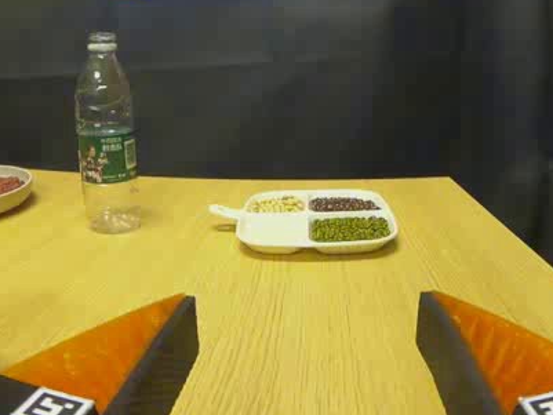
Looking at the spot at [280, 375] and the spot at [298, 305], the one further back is the spot at [298, 305].
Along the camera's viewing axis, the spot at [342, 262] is 14.7in out.
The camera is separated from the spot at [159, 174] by 33.1in.
